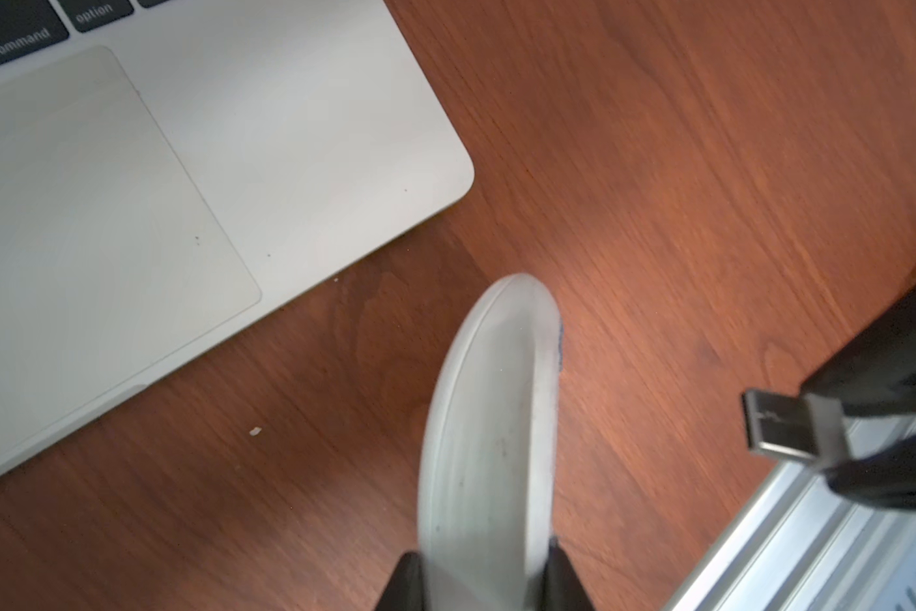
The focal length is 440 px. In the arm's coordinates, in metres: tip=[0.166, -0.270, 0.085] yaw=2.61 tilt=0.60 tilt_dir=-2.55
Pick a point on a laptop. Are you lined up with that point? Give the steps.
Laptop: pixel (158, 122)
Where the gripper would land, going straight down: (485, 563)
Error right in the image ≈ -0.088 m
Error up in the image ≈ 0.110 m
Image right, in the arm's axes = (cos(yaw), sin(yaw)) = (cos(2.61), sin(2.61)) = (-0.862, 0.507)
Image up, in the arm's axes = (-sin(yaw), cos(yaw)) = (-0.507, -0.862)
Move = error right · image right + error up · image up = -0.088 · (-0.862, 0.507) + 0.110 · (-0.507, -0.862) = (0.020, -0.139) m
Goal = tip + move = (0.166, -0.270) + (0.020, -0.139) = (0.186, -0.409) m
Distance to move = √(0.020² + (-0.139)²) = 0.140 m
Lined up (within 0.02 m)? 0.140 ≥ 0.02, so no
